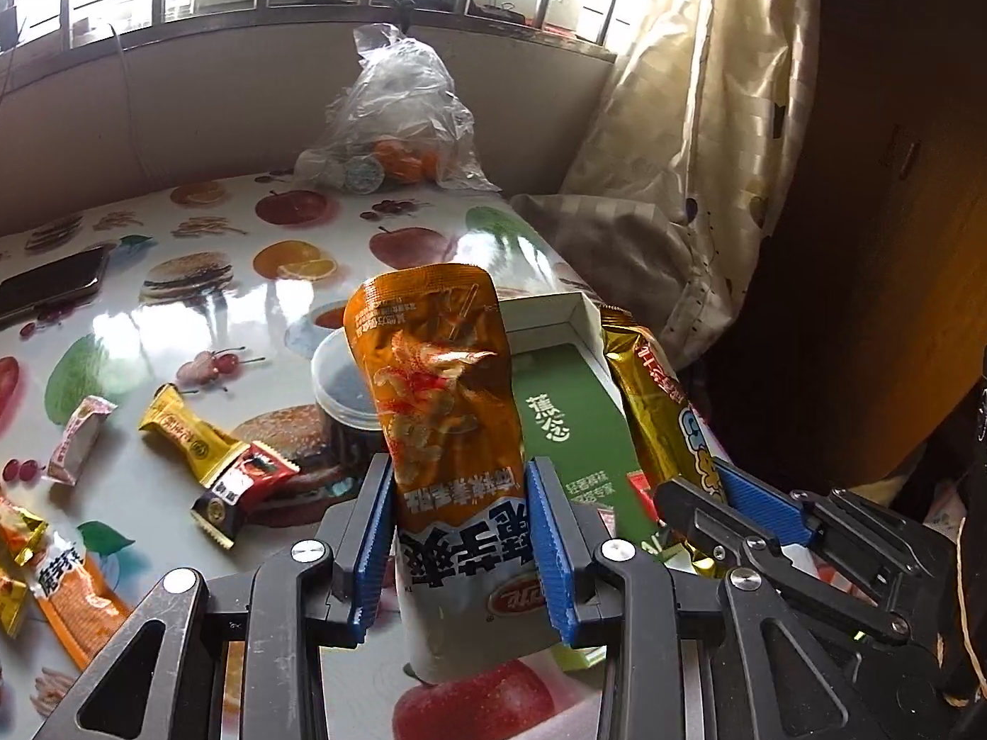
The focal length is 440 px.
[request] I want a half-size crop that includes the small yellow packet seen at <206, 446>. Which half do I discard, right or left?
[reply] Right.
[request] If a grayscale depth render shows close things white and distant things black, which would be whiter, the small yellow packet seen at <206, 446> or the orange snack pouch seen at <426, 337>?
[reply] The orange snack pouch.
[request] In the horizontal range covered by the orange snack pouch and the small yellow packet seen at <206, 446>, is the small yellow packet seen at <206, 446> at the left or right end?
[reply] Left.
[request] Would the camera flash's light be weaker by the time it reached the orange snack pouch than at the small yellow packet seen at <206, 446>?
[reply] No.
